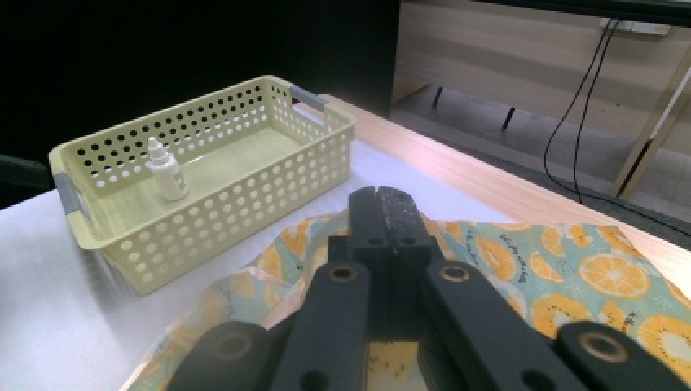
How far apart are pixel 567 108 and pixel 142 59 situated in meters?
1.365

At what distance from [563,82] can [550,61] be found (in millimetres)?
89

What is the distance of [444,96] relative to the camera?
2.097 meters

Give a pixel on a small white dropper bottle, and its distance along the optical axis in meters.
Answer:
(165, 171), 0.413 meters

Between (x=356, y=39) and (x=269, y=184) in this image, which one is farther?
(x=356, y=39)

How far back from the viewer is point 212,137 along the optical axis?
1.709ft

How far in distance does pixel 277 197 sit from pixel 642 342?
1.106ft

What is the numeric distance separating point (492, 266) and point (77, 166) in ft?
1.573

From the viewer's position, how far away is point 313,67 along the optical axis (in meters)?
1.111

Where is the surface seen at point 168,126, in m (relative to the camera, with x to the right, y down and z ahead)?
(-0.235, -0.092, 0.471)

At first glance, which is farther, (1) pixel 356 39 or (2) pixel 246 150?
(1) pixel 356 39

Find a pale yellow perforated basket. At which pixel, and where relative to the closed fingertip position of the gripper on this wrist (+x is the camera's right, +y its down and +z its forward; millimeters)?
(246, 202), offset (-108, 2, 246)

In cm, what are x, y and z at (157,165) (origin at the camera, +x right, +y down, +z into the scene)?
(-21.8, -3.4, 40.9)

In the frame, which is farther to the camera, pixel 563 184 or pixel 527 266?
pixel 563 184

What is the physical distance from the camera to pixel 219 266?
0.360m

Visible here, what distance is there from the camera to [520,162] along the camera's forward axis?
1.561 meters

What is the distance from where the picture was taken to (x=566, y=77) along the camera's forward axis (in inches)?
49.11

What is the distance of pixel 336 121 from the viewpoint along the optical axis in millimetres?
435

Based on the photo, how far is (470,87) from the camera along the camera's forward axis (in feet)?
5.009
